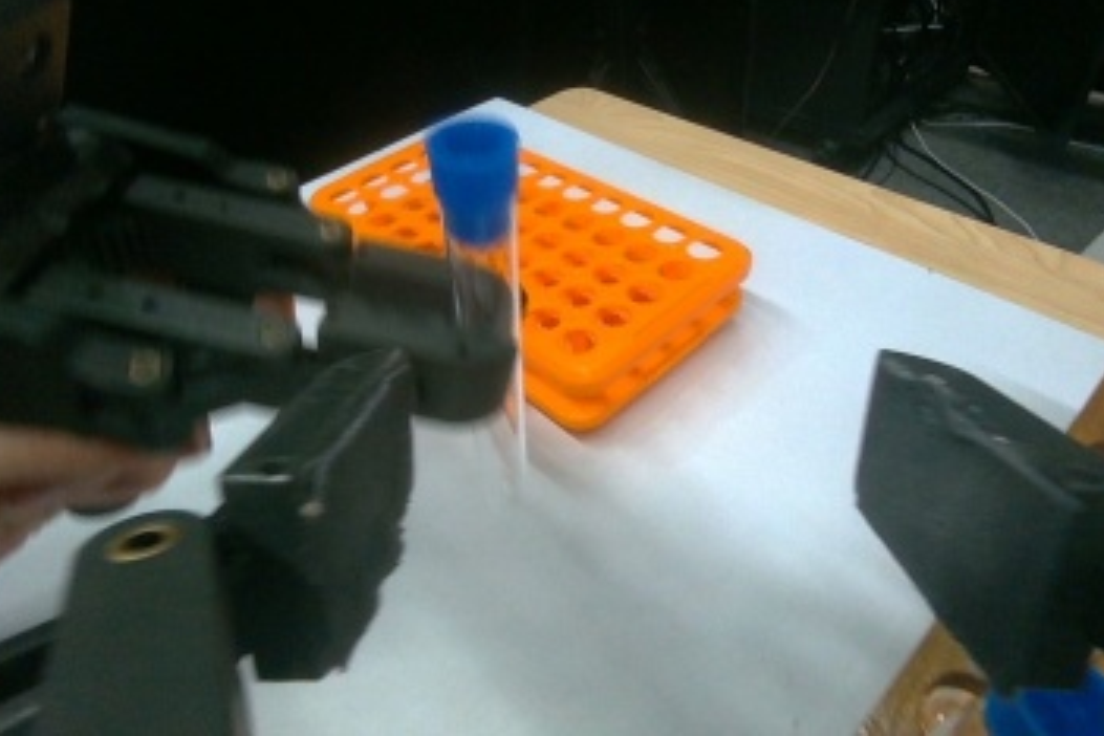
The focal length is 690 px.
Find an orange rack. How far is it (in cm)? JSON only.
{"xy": [630, 275], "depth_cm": 32.9}
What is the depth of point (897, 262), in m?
0.393
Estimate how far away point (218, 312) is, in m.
0.129
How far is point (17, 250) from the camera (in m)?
0.130
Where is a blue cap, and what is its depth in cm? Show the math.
Position in the image: (473, 143)
Opposite edges: (471, 117), (471, 243)
Size in the image = 243 - 117 = 126 px
True size ≈ 2.2 cm
Depth = focal length × true size / size in the image = 690 × 2.2 / 126 = 12.0 cm
